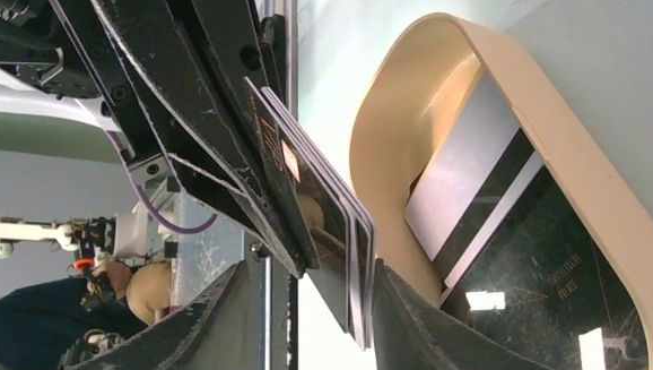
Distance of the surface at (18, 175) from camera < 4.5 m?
Yes
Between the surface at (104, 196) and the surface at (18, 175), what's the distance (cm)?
Around 33.1 cm
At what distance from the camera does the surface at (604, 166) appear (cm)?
Around 17.0 cm
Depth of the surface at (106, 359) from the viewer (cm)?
Around 7.6 cm
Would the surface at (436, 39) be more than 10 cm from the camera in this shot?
Yes
